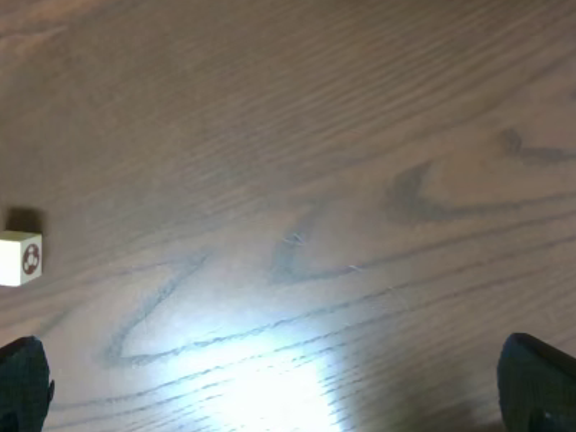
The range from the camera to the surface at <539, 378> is 3.3 inches.
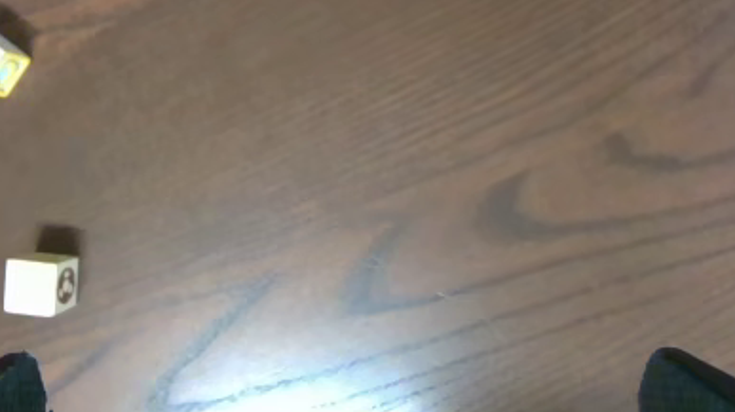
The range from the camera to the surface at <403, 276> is 14.4 inches.
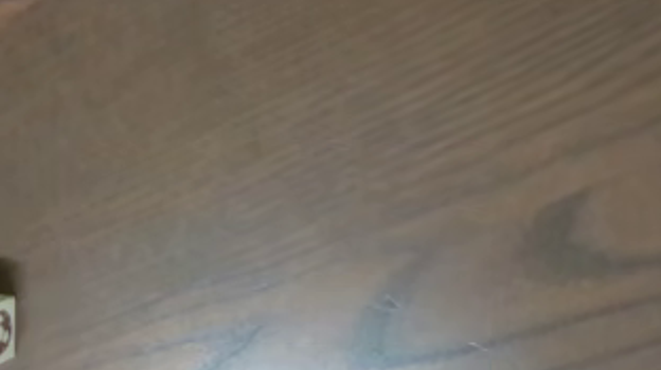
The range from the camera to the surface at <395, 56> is 12.3 inches.
